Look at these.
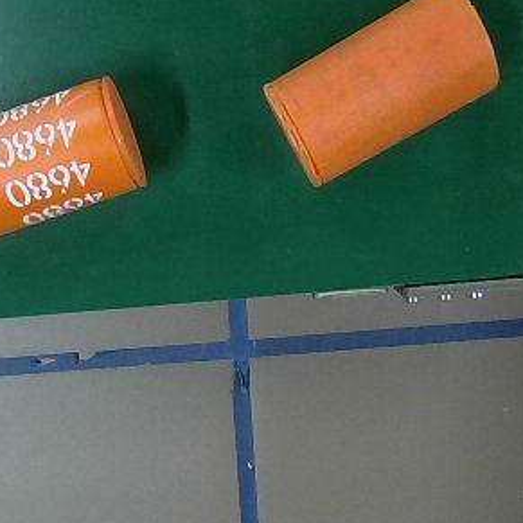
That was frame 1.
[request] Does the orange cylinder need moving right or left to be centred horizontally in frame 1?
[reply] Left
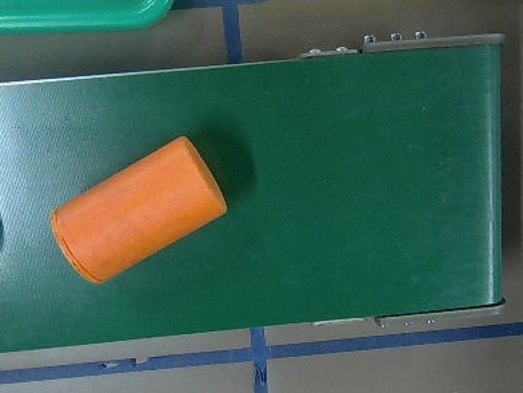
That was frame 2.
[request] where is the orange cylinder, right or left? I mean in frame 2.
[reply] Left
